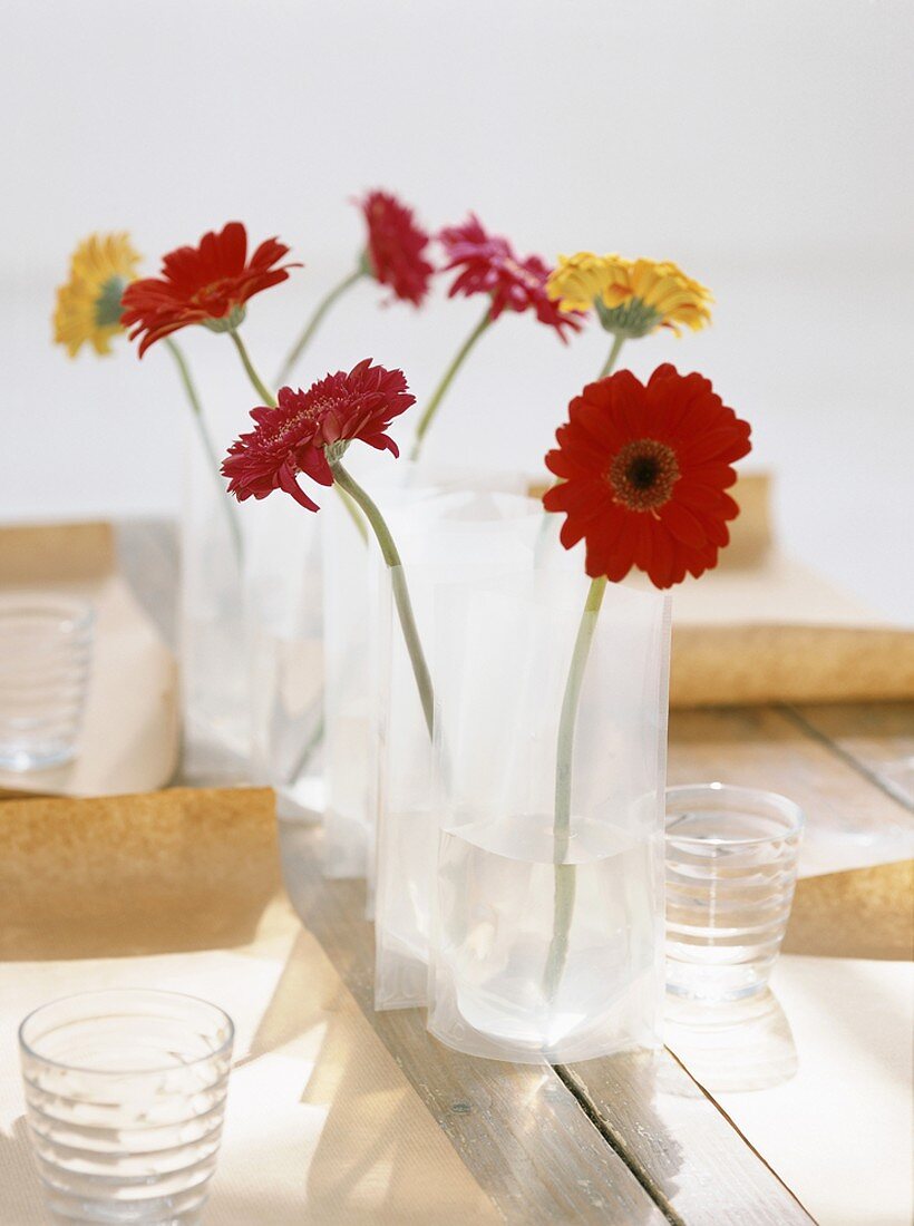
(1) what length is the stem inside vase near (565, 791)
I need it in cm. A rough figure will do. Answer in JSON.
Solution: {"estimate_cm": 17}
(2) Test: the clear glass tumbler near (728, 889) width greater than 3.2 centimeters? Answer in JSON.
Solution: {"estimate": true}
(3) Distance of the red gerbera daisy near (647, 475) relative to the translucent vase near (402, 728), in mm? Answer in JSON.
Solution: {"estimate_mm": 192}
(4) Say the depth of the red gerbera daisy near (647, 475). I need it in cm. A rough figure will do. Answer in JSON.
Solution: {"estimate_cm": 101}
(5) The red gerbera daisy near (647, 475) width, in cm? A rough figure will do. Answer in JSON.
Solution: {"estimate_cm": 8}
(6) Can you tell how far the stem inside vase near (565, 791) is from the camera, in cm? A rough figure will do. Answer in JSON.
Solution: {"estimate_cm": 107}
